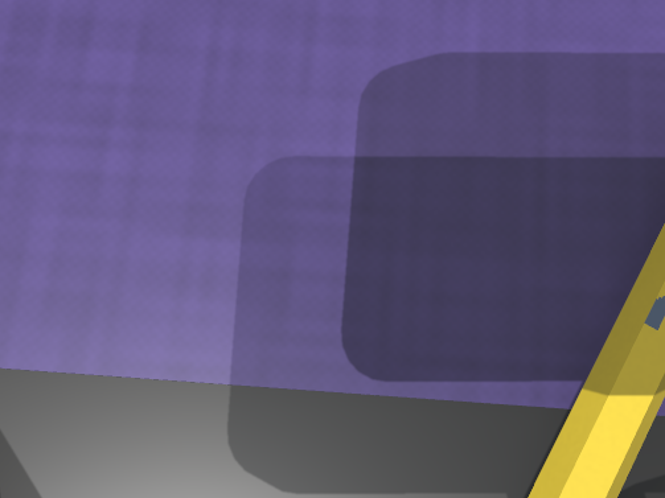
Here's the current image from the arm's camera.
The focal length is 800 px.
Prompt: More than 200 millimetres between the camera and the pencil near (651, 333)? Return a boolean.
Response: False

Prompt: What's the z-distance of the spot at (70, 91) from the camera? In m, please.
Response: 0.107 metres

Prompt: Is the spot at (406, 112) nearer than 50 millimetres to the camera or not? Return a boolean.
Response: False

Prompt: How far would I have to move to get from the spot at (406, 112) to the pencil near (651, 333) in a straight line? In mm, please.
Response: 41 millimetres

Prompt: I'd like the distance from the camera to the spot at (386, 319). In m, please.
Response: 0.098 metres

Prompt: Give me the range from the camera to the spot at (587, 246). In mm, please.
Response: 100 millimetres

